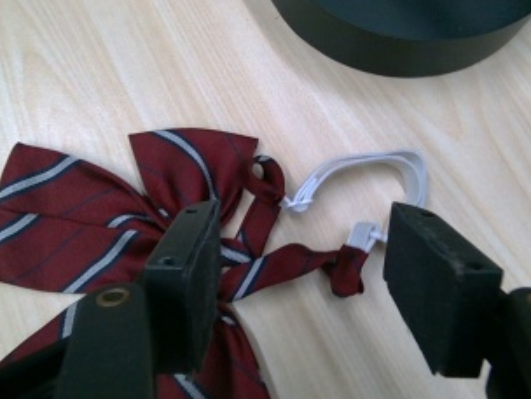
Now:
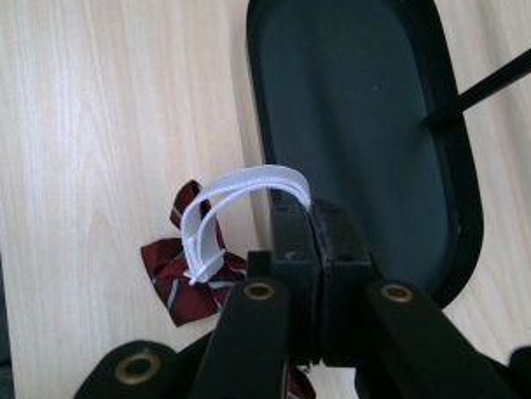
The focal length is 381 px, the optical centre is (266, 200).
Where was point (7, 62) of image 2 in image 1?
out of view
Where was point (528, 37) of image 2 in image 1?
out of view
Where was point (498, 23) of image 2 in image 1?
out of view
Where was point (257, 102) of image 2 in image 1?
out of view
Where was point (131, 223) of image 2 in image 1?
[77, 51]
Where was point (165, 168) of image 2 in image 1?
out of view
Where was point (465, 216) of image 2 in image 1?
out of view
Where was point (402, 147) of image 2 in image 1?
out of view
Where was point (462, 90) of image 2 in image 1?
out of view
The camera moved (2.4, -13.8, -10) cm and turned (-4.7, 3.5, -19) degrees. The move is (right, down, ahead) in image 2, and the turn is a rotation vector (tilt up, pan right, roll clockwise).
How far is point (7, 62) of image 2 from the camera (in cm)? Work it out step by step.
In image 1: out of view, so can't triangulate
Depth: about 28.6 cm
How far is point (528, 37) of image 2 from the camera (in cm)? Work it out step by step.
In image 1: out of view, so can't triangulate
Depth: about 33.9 cm
